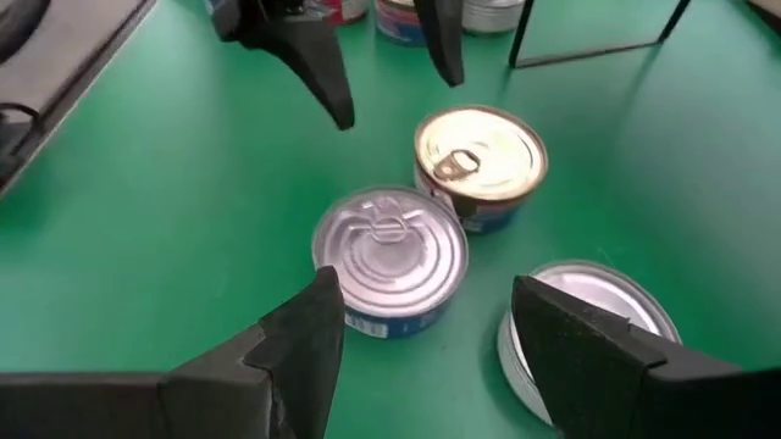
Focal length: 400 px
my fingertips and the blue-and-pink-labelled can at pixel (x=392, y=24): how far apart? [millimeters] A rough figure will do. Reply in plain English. Looks like 369 millimetres.
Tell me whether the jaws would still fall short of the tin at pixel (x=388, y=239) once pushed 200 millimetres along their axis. nope
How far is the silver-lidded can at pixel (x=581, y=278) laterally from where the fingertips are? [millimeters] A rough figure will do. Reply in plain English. My estimate is 93 millimetres right.
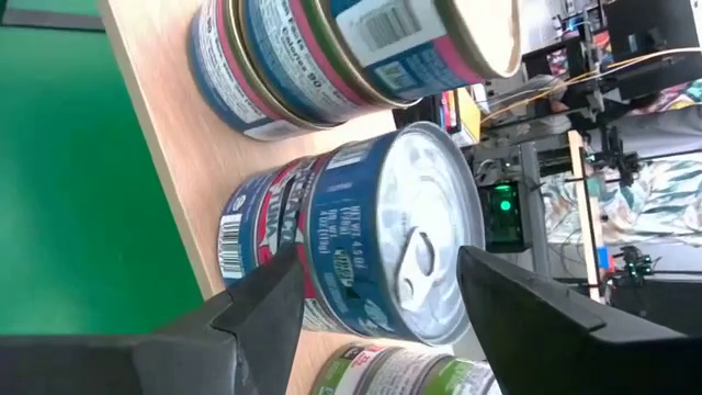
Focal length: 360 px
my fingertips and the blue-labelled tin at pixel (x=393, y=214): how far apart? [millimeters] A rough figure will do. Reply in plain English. Looks like 14 millimetres.
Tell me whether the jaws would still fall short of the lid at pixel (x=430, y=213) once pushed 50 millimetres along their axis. nope
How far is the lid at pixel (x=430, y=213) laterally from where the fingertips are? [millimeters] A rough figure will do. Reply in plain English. My estimate is 17 millimetres right.
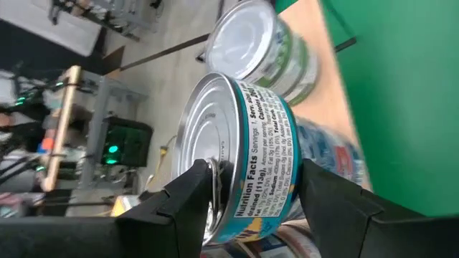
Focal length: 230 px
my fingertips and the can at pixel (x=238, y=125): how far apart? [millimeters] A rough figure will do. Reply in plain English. Looks like 30 millimetres.
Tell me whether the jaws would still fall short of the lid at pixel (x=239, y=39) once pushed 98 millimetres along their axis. yep
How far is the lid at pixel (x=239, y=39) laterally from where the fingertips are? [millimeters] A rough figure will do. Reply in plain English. My estimate is 3 millimetres left.
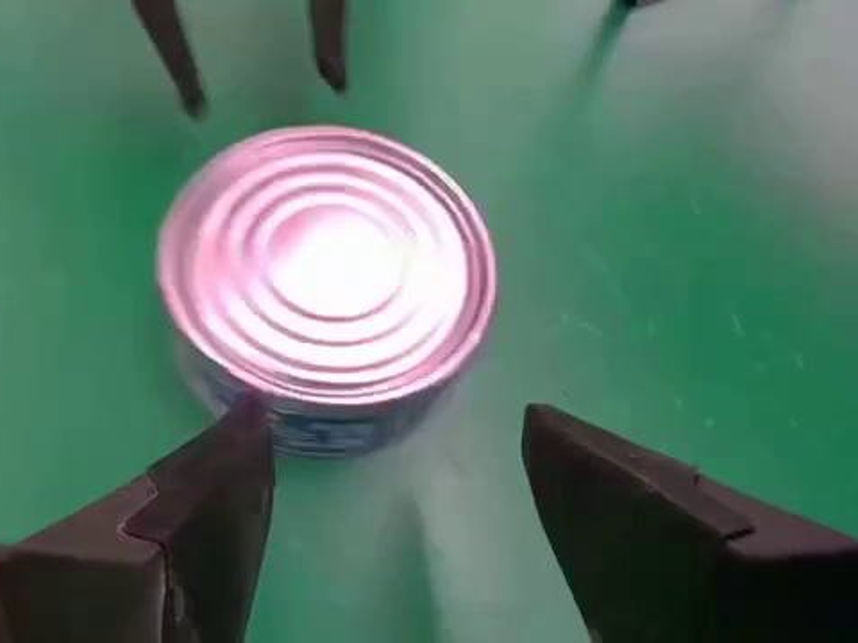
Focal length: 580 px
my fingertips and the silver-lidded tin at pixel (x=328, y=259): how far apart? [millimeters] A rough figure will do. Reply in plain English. Looks like 44 millimetres.
